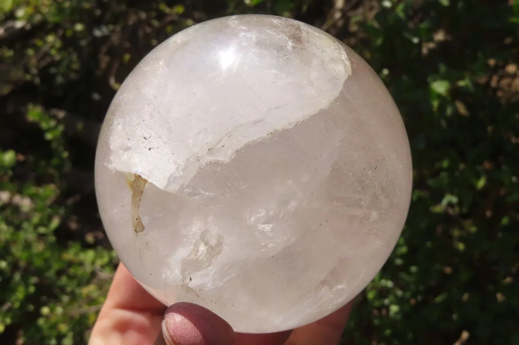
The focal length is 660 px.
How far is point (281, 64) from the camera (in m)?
0.195
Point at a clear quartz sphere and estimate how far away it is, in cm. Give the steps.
Location: (254, 171)
Endpoints: (121, 88), (389, 254)
Size in the image = sqrt((389 - 121)^2 + (254 - 88)^2) = 315 px
Real size: about 9.3 cm
Distance = focal length * real size / size in the image = 660 * 9.3 / 315 = 19.5 cm
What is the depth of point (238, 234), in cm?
18.9
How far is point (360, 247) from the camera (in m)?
0.197
